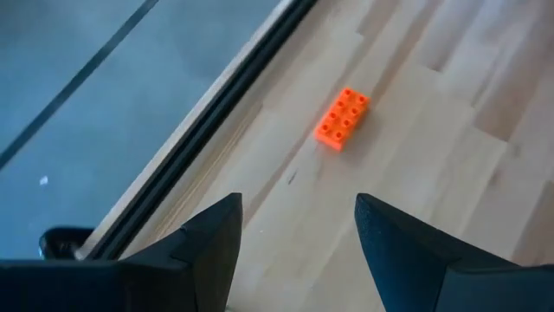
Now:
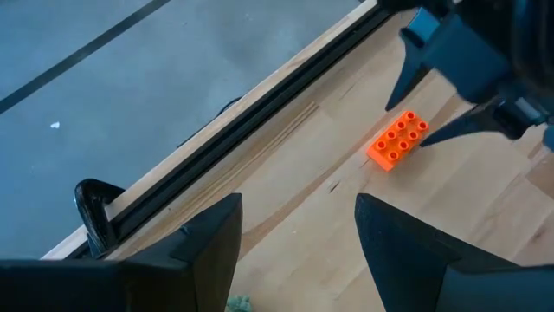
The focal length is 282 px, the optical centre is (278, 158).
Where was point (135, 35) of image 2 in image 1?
[104, 72]
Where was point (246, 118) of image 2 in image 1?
[194, 132]
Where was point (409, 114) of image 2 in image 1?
[347, 92]
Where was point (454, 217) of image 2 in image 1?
[411, 181]
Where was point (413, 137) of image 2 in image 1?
[355, 112]
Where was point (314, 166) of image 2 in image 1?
[269, 163]
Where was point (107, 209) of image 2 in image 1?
[78, 252]
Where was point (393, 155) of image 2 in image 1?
[338, 135]
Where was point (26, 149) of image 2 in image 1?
[24, 207]
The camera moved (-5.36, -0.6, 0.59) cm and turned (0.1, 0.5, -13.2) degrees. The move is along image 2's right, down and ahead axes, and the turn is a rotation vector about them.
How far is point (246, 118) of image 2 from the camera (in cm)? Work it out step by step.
In image 1: (194, 132)
Lens distortion: small
Without the rotation = (194, 132) rotated by (-0.1, -0.5, 13.2) degrees = (199, 114)
Disparity in x = 199 − 246 = -47 px
Pixels from centre = 199 − 278 = -79 px
Depth = (focal length × move right − pixels from centre × move ahead) / disparity = (282 × (-5.36) − (-79) × 0.59) / (-47) = (-1511.52 − (-46.61)) / (-47) = -1464.91 / (-47) = 31.2 cm
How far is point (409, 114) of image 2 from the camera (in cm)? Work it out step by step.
In image 1: (347, 92)
Lens distortion: small
Without the rotation = (347, 92) rotated by (-0.1, -0.5, 13.2) degrees = (358, 110)
Disparity in x = 358 − 409 = -51 px
Pixels from centre = 358 − 278 = 80 px
Depth = (focal length × move right − pixels from centre × move ahead) / disparity = (282 × (-5.36) − 80 × 0.59) / (-51) = (-1511.52 − 47.2) / (-51) = -1558.72 / (-51) = 30.6 cm
